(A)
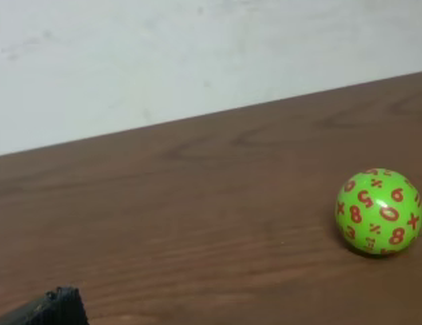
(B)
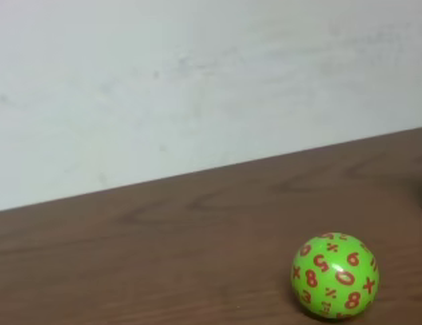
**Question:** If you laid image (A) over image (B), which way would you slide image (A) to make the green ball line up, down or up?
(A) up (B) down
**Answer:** (B)

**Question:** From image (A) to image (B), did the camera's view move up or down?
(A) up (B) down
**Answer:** (A)

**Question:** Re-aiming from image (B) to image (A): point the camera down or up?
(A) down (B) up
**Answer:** (A)

